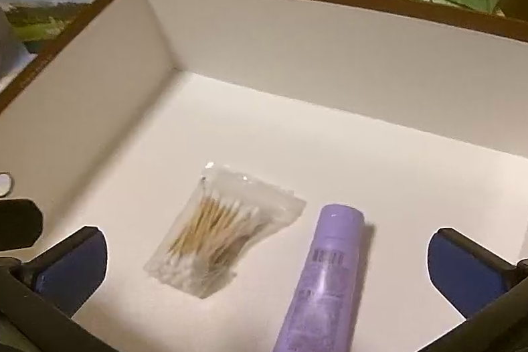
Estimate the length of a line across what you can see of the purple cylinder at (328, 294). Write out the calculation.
Actual size ≈ 3.6 cm
Opposite edges: (297, 284), (355, 304)
Apparent size = √((355 - 297)² + (304 - 284)²) = 61 px
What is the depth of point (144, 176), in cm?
39.4
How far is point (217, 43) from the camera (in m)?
0.410
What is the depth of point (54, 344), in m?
0.063
